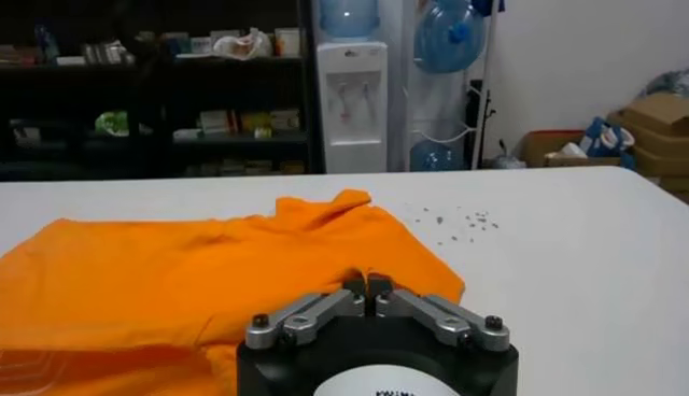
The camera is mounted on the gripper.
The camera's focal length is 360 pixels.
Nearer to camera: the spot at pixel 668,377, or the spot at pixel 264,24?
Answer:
the spot at pixel 668,377
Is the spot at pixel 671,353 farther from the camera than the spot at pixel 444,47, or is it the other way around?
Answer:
the spot at pixel 444,47
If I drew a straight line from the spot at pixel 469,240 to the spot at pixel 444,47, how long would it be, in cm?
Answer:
approx. 117.8 cm
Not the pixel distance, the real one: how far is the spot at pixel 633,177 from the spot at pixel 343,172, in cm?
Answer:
approx. 126.8 cm
